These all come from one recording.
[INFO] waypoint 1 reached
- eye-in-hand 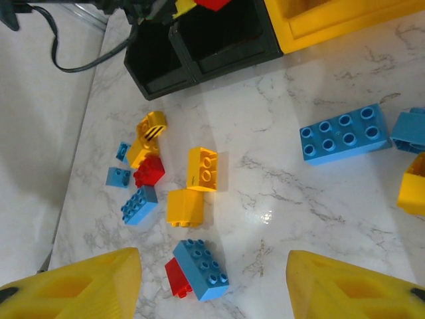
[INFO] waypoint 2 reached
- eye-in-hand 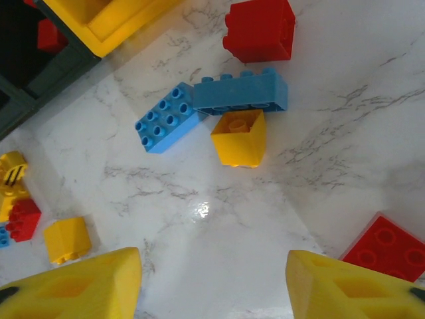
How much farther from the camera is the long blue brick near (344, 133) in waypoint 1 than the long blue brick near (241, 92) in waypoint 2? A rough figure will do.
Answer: 3 cm
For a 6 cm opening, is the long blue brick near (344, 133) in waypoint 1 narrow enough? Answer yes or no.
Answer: yes
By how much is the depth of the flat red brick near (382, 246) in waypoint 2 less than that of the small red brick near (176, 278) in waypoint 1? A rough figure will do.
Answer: 16 cm
